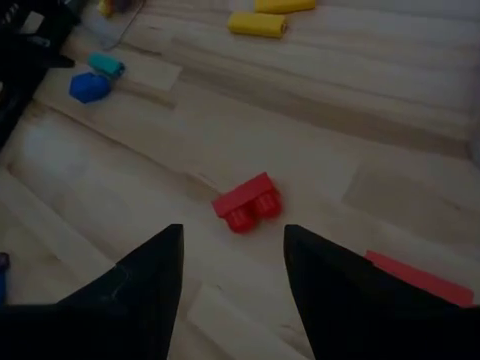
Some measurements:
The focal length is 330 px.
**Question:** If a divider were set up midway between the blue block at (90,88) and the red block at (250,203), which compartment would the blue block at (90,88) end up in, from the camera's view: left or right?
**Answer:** left

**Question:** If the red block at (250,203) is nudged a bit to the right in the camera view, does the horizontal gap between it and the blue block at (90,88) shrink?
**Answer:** no

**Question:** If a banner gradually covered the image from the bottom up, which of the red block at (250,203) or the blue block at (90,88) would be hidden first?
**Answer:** the red block

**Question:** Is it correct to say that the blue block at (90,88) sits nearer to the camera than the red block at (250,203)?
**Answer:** no

